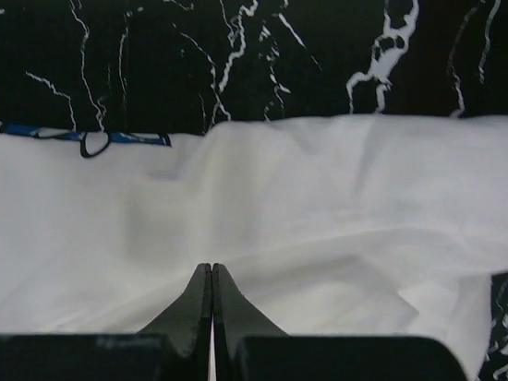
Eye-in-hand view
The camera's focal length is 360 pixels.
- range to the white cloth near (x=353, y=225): 171 mm
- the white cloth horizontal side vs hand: Right
